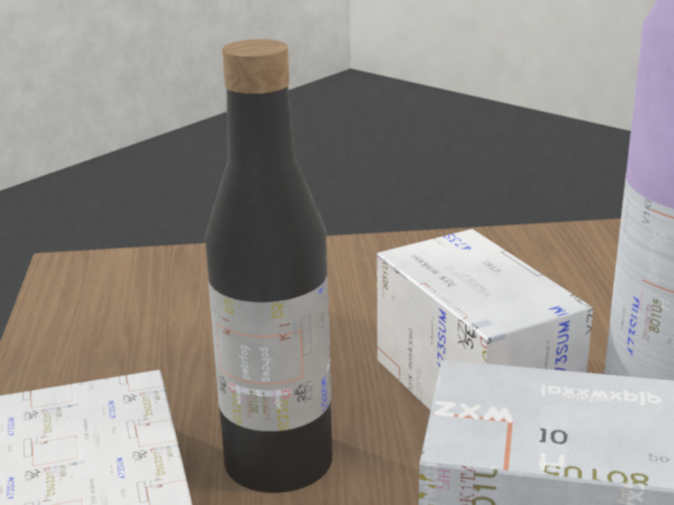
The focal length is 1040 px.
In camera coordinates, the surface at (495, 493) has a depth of 30.3 centimetres.
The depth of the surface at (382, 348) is 65.1 centimetres.
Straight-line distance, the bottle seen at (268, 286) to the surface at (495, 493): 21.2 centimetres.
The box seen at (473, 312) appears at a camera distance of 55.9 centimetres.
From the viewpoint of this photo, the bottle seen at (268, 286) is 49.2 centimetres away.
